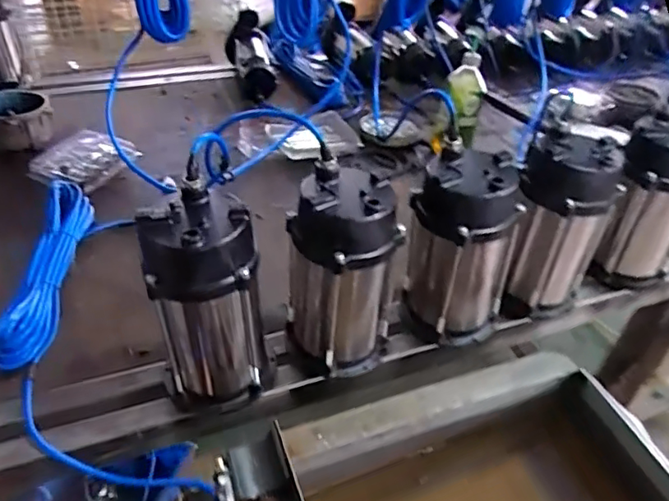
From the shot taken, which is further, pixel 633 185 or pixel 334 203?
pixel 633 185

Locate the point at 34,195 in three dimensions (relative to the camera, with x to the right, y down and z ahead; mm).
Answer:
(-557, -103, 1002)

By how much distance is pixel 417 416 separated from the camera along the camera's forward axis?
690 mm

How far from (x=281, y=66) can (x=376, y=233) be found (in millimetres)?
1004

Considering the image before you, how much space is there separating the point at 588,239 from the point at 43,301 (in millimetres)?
765

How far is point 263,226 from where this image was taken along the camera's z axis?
1.00 metres

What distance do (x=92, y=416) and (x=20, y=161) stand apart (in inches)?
24.76

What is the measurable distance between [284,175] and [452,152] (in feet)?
1.58

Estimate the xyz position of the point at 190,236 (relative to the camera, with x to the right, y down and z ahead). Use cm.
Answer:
(-14.1, -1.4, 53.1)

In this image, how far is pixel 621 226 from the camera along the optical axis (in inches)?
32.47

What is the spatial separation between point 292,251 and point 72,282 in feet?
1.22

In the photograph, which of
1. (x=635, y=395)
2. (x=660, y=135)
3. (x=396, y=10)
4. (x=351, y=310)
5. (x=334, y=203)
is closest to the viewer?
(x=334, y=203)

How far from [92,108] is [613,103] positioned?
49.53 inches

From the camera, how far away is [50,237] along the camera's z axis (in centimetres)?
84.8

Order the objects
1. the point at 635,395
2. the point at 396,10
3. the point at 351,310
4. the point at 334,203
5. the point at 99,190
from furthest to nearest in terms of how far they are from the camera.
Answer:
the point at 635,395 > the point at 99,190 > the point at 396,10 > the point at 351,310 > the point at 334,203

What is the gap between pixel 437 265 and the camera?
72.7 centimetres

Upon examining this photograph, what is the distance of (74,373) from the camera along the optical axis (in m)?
0.71

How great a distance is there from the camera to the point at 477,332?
30.05 inches

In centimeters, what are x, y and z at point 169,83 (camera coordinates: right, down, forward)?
(-42.1, -42.8, 138.1)

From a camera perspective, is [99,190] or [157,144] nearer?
[99,190]

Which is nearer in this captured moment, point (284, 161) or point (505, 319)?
point (505, 319)

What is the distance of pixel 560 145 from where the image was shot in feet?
2.30

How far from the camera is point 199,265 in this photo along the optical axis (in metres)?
0.55
